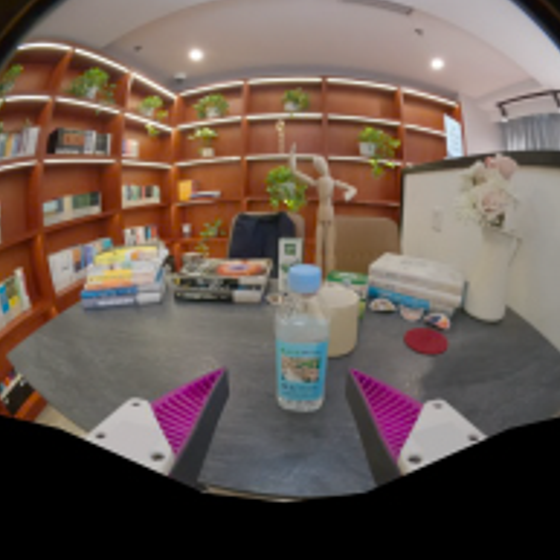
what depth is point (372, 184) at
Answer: approx. 232 cm
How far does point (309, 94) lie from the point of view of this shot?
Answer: approx. 209 cm
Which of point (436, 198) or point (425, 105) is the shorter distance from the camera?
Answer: point (436, 198)
